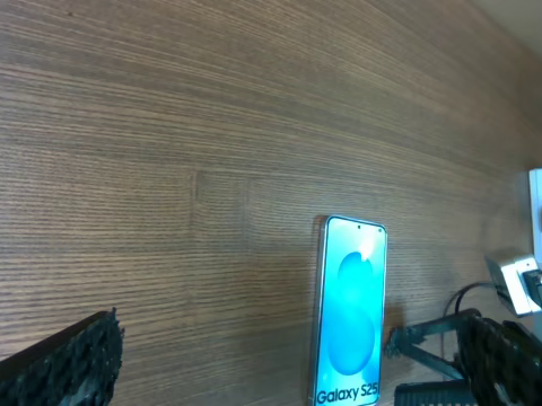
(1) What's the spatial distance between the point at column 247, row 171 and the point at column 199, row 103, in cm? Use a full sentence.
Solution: The distance separating the point at column 247, row 171 and the point at column 199, row 103 is roughly 5.4 cm.
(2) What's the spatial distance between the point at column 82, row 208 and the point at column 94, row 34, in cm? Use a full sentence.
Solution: The distance separating the point at column 82, row 208 and the point at column 94, row 34 is roughly 9.6 cm.
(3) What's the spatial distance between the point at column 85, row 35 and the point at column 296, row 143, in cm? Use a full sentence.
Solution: The distance separating the point at column 85, row 35 and the point at column 296, row 143 is roughly 14.8 cm.
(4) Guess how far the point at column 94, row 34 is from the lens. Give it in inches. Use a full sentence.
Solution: The z-distance from the camera to the point at column 94, row 34 is 8.2 in.
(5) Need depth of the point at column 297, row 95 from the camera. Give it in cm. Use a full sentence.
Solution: Seen from the camera, the point at column 297, row 95 lies at a depth of 28.4 cm.
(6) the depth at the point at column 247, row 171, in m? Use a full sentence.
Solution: In camera coordinates, the point at column 247, row 171 has a depth of 0.252 m.
